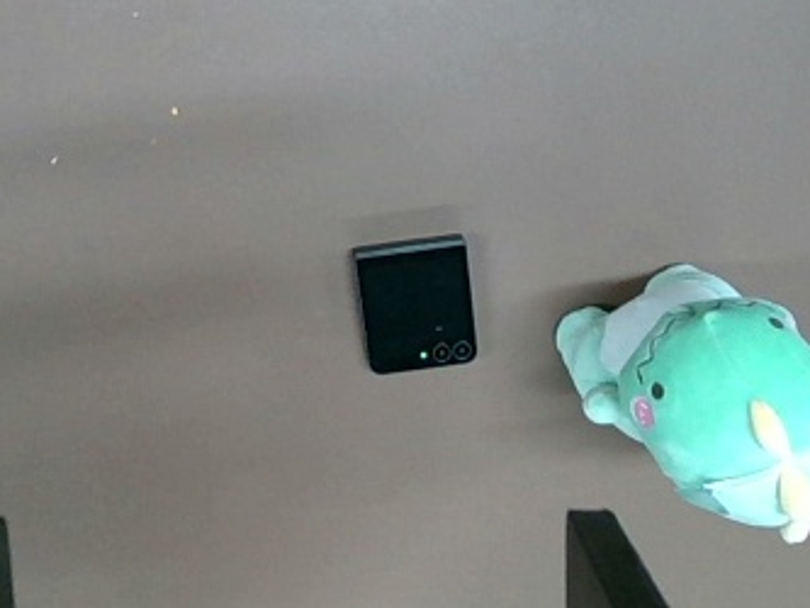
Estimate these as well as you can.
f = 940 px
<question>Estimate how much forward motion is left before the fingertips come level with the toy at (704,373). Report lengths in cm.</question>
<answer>27.7</answer>
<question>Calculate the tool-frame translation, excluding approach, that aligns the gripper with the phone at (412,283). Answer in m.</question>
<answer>right by 0.053, down by 0.050</answer>
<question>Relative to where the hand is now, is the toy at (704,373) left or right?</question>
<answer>right</answer>
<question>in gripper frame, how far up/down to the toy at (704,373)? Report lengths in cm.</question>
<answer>down by 6.1</answer>
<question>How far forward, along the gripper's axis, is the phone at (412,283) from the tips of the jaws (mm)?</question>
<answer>428</answer>
